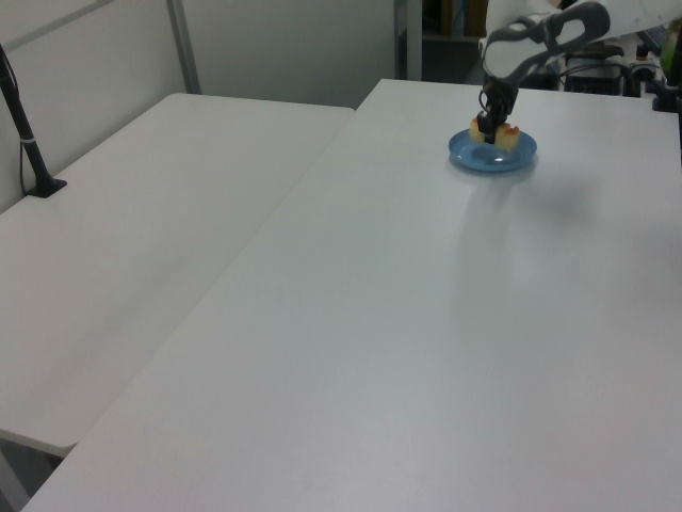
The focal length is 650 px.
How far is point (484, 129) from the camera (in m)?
1.424
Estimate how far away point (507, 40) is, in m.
1.149
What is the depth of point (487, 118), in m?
1.378
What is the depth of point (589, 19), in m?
1.023
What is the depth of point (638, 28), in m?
1.017
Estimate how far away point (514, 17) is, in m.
1.226
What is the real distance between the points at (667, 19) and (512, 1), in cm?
30.8
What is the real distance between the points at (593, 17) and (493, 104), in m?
0.369
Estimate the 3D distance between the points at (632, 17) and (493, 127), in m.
0.450
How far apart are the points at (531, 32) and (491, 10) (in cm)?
16.5
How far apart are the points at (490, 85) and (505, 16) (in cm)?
16.0
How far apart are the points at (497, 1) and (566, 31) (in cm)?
21.2
